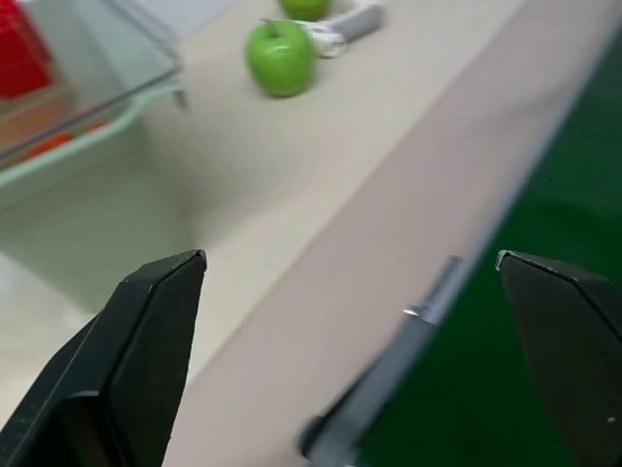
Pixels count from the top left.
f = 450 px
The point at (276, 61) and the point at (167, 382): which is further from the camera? point at (276, 61)
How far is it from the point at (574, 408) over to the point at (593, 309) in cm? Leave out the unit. 1.8
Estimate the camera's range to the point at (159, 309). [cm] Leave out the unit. 7.4
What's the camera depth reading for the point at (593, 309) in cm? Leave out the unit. 7.1
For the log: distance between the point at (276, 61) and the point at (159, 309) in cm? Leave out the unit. 42.1
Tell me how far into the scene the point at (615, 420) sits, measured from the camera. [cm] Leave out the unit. 6.5
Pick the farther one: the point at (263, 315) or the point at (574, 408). point at (263, 315)
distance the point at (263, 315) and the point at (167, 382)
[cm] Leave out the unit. 25.3
